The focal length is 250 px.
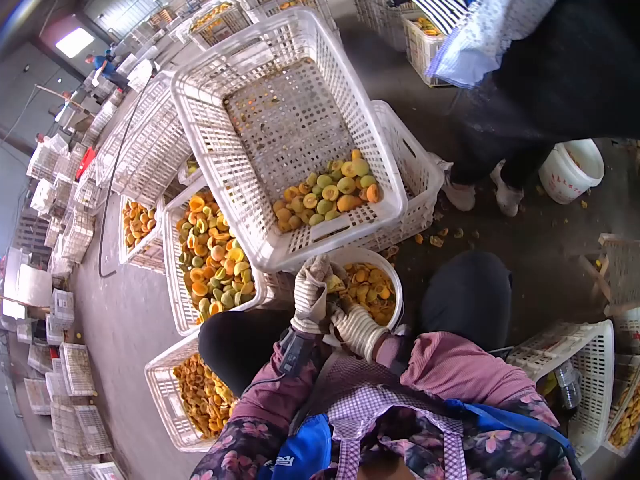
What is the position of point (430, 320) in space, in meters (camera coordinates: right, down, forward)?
(0.180, 0.129, 0.353)

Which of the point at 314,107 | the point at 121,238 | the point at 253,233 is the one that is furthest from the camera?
the point at 121,238

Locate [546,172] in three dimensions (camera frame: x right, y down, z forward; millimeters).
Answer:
(820, -250, 576)

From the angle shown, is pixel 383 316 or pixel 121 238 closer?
pixel 383 316

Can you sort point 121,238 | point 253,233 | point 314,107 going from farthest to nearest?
point 121,238, point 314,107, point 253,233

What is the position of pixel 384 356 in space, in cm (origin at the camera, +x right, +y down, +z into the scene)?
(9.6, 17.3, 32.8)

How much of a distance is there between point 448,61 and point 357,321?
1.220ft

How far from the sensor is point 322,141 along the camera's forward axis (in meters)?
0.705

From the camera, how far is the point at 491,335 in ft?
0.973

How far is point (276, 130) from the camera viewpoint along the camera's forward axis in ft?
2.238

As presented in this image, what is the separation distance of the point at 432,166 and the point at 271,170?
0.469m

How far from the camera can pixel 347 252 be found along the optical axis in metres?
0.635

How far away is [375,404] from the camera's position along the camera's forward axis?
0.320 meters

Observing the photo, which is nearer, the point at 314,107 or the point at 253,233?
the point at 253,233

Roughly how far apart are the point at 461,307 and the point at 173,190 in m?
1.193

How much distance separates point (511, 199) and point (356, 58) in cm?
110.4

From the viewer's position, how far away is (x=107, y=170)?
610 millimetres

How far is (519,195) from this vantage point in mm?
597

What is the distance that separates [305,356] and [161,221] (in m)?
0.812

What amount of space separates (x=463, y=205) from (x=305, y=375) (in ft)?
2.265

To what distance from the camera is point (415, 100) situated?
93.6 cm

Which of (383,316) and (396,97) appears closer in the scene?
(383,316)

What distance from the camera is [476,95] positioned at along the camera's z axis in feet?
1.068
